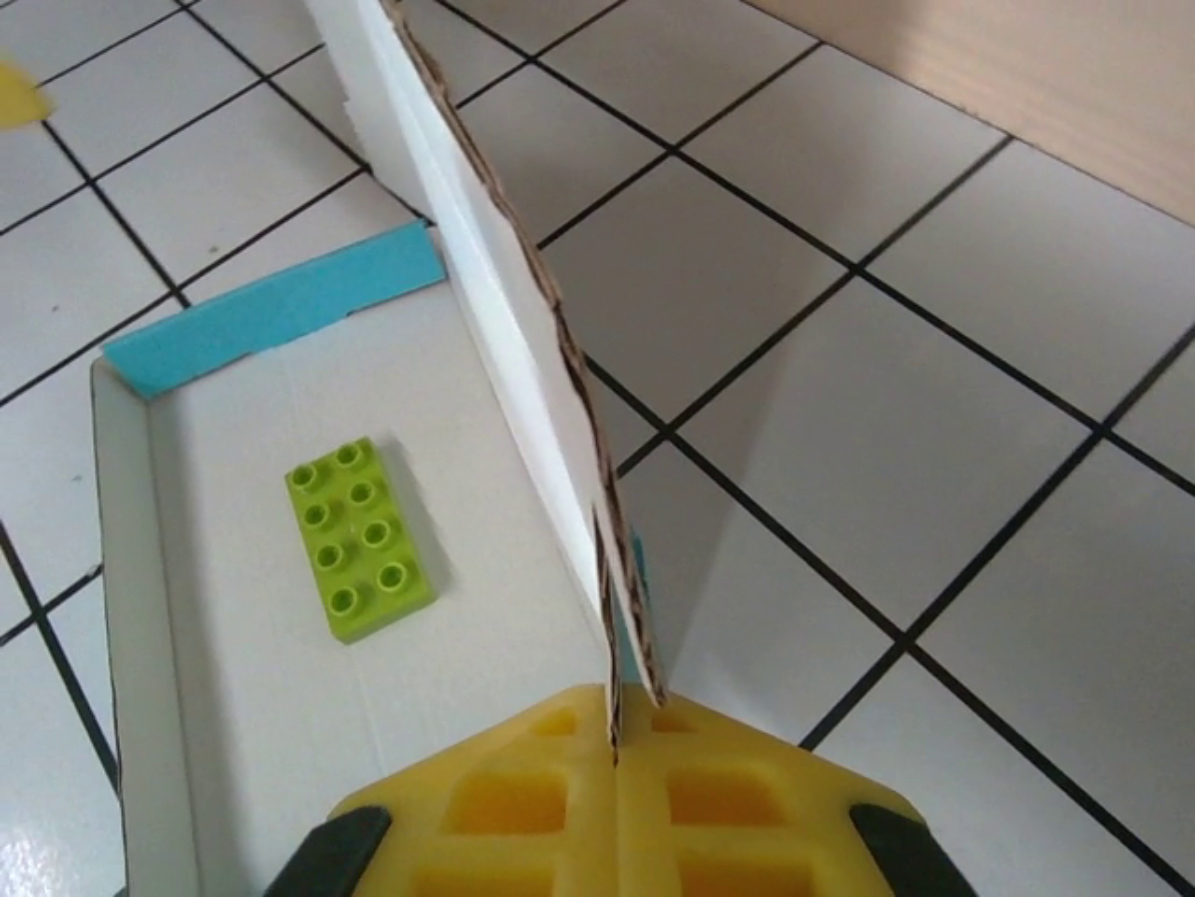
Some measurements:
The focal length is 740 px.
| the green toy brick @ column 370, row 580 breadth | 3cm |
